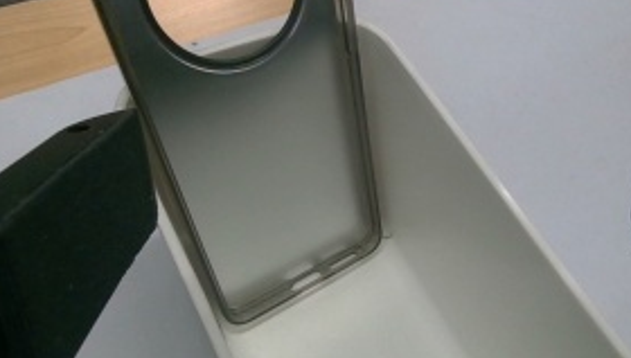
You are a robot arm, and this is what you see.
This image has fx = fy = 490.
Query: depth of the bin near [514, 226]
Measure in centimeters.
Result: 14.4
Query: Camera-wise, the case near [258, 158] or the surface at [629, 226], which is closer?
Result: case near [258, 158]
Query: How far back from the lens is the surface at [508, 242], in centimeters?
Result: 15.0
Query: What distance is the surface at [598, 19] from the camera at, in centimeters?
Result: 33.4
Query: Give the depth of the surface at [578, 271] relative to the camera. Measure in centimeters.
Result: 23.5
